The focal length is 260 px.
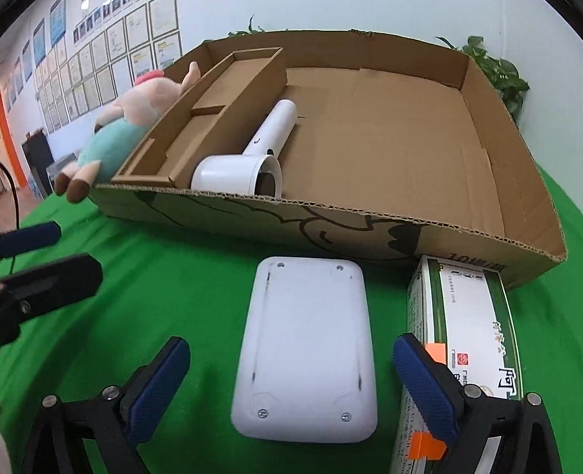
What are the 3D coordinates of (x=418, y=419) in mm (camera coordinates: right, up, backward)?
(55, -77, -79)

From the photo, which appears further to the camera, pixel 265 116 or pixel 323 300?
pixel 265 116

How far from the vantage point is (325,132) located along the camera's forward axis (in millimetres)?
263

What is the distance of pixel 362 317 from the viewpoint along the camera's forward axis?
0.127m

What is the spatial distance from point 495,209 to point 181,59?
476 mm

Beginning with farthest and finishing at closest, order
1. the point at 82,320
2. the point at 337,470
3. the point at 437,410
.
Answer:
1. the point at 82,320
2. the point at 337,470
3. the point at 437,410

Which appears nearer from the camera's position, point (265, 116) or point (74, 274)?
point (74, 274)

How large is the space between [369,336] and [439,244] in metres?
0.066

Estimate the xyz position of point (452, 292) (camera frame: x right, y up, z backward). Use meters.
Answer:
(0.090, -0.028, -0.120)

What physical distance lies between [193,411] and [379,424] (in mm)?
101

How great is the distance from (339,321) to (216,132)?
0.581ft

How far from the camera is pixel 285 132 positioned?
239 mm

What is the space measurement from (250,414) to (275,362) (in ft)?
0.090

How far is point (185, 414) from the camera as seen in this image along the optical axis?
0.351 feet

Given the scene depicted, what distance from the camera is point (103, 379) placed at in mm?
115

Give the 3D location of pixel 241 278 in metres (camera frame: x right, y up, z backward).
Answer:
(-0.036, -0.029, -0.180)

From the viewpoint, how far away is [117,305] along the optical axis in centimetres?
16.1

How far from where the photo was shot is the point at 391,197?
208mm

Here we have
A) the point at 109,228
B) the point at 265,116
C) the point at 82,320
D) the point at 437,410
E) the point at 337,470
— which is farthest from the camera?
the point at 265,116

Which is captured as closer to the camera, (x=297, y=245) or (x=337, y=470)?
(x=337, y=470)

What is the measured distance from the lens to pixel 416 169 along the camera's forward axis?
0.221 metres

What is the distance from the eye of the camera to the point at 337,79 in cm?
33.1

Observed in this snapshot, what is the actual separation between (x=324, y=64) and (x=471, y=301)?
40.3 cm
